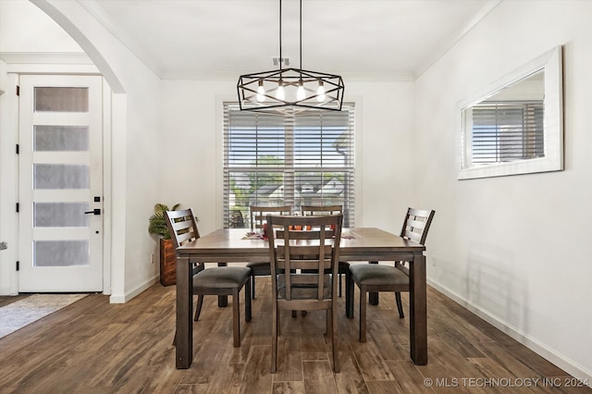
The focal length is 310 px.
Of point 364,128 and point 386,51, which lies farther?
point 364,128

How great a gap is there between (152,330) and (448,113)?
363 cm

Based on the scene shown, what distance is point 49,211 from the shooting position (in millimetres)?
3479

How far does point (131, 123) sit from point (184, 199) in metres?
1.21

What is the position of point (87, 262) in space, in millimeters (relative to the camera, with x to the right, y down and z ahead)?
(-2356, 736, 3490)

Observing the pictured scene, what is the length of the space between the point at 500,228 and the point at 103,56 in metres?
3.86

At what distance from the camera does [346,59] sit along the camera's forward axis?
3.88 m

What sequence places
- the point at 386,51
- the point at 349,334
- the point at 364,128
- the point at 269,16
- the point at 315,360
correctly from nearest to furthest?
1. the point at 315,360
2. the point at 349,334
3. the point at 269,16
4. the point at 386,51
5. the point at 364,128

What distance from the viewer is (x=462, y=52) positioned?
123 inches

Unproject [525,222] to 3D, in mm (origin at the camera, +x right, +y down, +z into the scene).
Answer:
(1694, 187, 2277)

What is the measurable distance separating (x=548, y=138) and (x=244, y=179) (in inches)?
131

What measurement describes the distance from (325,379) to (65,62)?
13.4 ft

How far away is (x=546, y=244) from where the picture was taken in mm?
2096

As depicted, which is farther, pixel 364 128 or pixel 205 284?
pixel 364 128

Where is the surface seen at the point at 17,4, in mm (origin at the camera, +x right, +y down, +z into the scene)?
(-2929, -2026, 3246)

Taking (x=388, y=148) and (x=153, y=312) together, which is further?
(x=388, y=148)

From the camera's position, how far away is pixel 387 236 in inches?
102

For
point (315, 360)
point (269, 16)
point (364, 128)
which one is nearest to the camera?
point (315, 360)

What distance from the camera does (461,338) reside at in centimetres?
239

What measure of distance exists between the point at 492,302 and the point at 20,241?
4829mm

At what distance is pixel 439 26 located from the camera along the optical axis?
311 centimetres

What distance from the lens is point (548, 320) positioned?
2.09 m

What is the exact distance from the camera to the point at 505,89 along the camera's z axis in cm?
251
